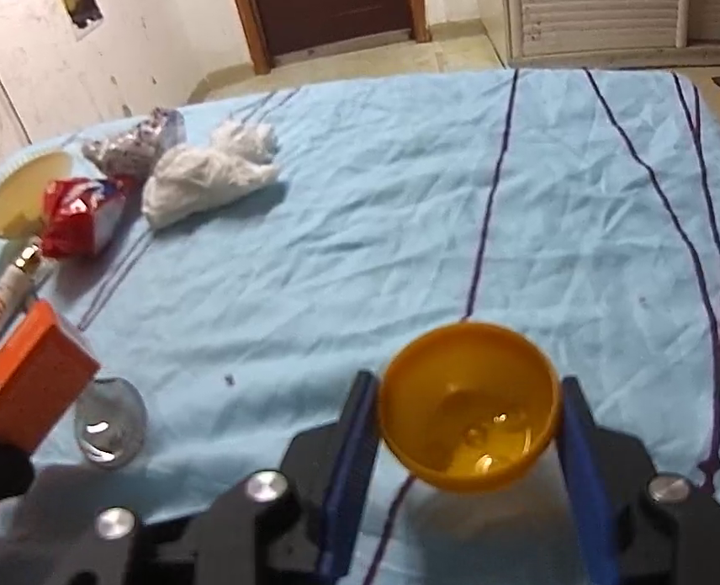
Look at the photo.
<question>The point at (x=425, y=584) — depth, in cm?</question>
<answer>About 11.2 cm.</answer>
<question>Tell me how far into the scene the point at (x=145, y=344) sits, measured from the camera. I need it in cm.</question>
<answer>About 19.5 cm.</answer>
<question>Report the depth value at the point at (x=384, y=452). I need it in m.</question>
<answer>About 0.139 m.</answer>
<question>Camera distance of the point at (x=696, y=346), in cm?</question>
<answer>About 13.4 cm.</answer>
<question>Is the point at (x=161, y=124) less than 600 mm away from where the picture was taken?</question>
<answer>Yes.</answer>
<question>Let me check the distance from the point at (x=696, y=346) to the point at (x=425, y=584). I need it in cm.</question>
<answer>About 10.6 cm.</answer>
